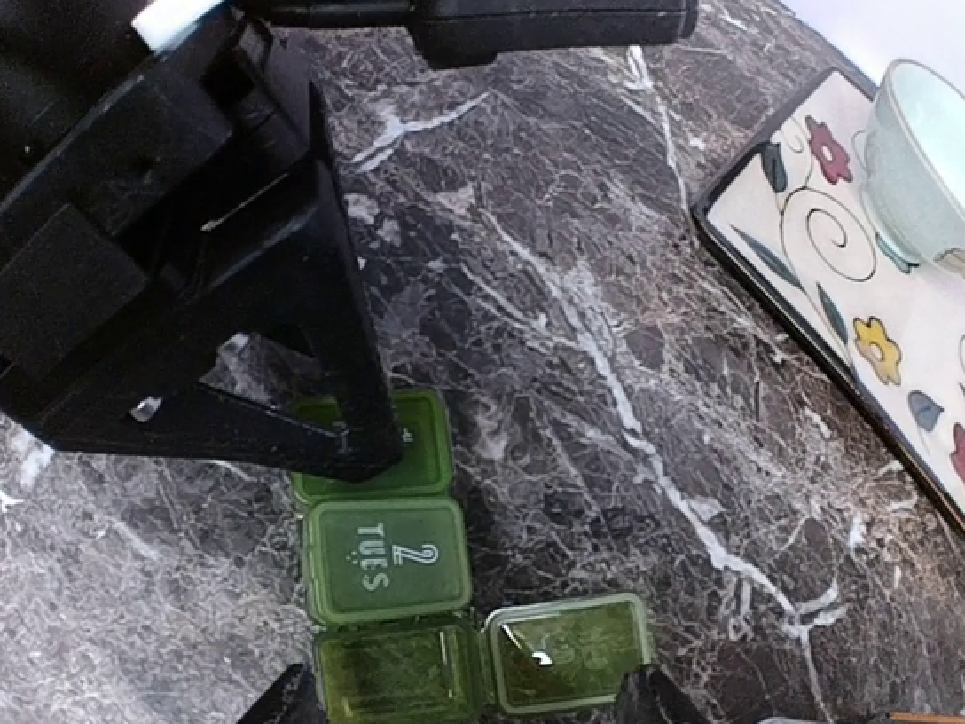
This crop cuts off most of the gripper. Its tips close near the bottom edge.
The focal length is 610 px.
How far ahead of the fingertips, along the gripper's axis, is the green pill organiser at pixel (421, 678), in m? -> About 0.033 m.
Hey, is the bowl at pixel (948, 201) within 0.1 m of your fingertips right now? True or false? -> False.
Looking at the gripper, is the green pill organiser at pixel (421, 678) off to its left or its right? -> Left.
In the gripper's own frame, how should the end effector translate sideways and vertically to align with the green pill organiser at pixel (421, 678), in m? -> Left by 0.013 m, down by 0.039 m.
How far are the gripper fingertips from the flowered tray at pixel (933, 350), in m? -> About 0.272 m.
